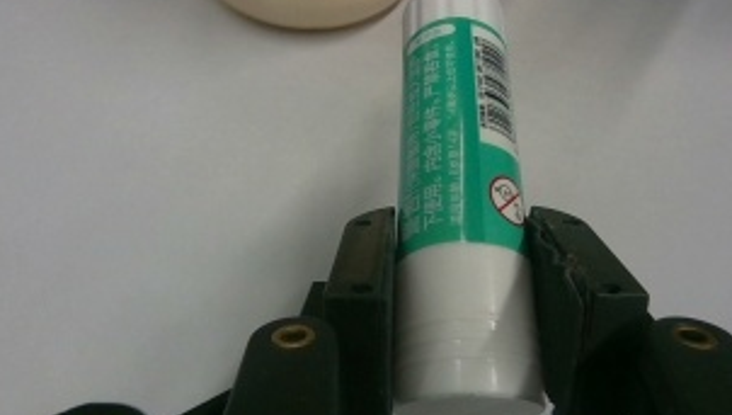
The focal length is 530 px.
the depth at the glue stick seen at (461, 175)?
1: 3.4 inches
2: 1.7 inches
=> 1
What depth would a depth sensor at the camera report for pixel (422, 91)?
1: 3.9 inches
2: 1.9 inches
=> 1
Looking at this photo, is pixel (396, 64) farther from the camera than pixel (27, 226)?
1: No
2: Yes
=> 2
